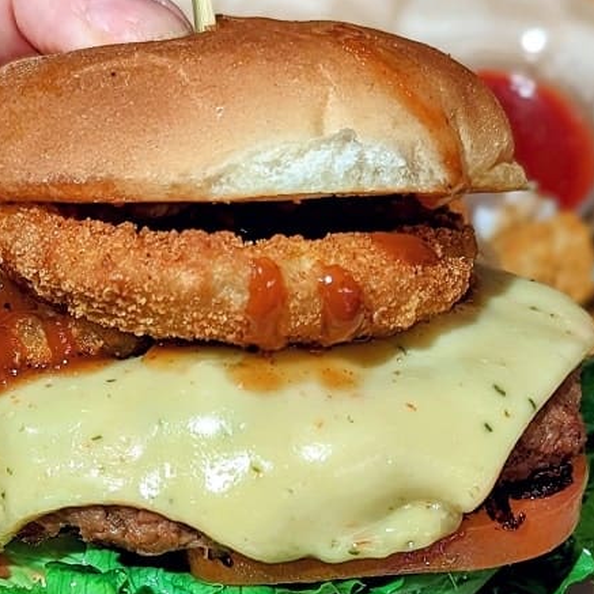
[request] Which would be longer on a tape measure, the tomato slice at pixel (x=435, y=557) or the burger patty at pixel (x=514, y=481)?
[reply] The burger patty
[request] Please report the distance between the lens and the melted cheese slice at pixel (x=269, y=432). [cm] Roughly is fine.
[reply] Roughly 26 cm
